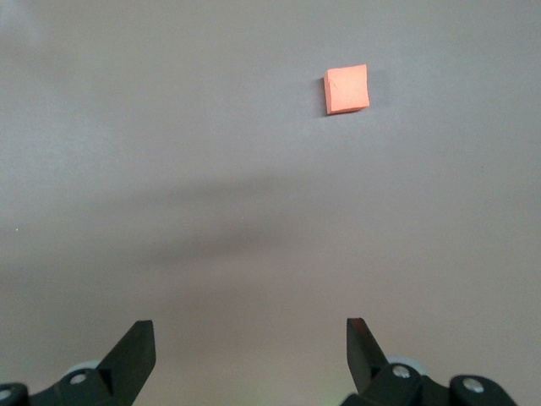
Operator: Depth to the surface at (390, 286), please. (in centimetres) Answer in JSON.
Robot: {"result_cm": 60.9}
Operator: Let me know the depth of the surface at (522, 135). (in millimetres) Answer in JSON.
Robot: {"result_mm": 547}
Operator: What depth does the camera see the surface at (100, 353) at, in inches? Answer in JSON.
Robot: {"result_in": 26.2}
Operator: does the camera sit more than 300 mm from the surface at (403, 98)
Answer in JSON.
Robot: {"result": true}
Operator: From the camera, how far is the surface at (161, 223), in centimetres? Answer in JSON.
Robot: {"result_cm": 61.6}
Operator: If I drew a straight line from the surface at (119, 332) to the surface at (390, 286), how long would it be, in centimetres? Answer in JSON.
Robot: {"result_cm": 54.2}
